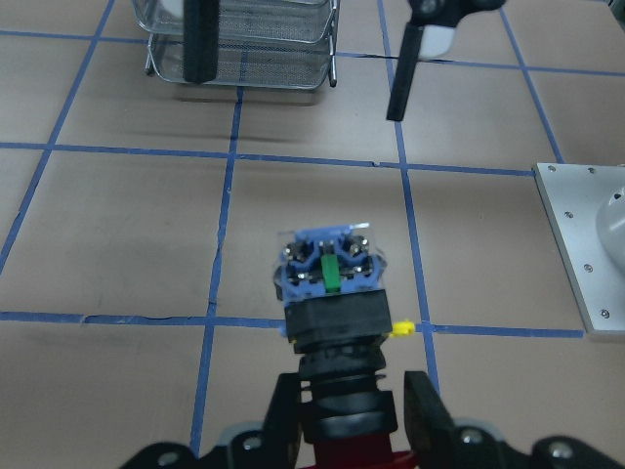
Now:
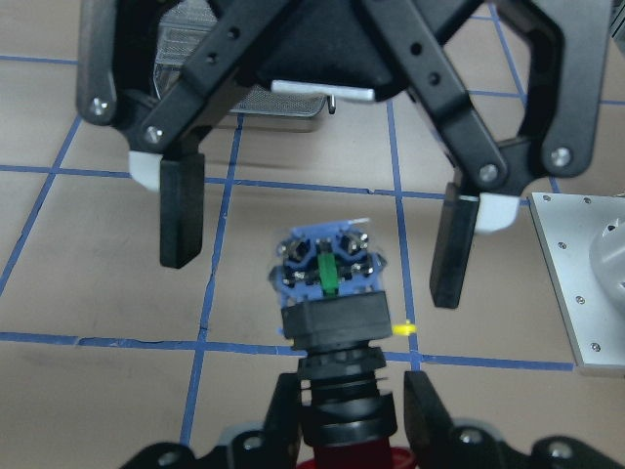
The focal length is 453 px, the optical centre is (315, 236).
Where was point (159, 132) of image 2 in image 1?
moved
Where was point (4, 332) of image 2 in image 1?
[6, 312]
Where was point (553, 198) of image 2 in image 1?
[558, 169]
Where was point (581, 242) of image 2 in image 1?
[587, 211]
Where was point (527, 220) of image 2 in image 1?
[533, 190]
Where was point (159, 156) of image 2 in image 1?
moved
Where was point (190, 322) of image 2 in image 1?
[199, 298]
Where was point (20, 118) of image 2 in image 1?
[11, 94]
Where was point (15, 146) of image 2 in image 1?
[7, 122]
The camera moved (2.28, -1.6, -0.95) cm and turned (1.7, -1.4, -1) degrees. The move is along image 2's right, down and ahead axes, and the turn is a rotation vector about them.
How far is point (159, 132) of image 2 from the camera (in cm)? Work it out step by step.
Match in image 1: it moved, so can't triangulate
Estimated depth ≈ 13.8 cm
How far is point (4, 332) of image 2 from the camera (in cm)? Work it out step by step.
Match in image 1: (6, 312)
Lens distortion: small
Corrected for the turn = (6, 312) rotated by (-1.7, 1.4, 1) degrees = (19, 319)
Parallax in x = 19 − 4 = 15 px
Pixels from centre = 19 − 315 = -296 px
Depth = (focal length × move right − pixels from centre × move ahead) / parallax = (453 × 2.28 − (-296) × (-0.95)) / 15 = (1032.84 − 281.2) / 15 = 751.64 / 15 = 50.1 cm
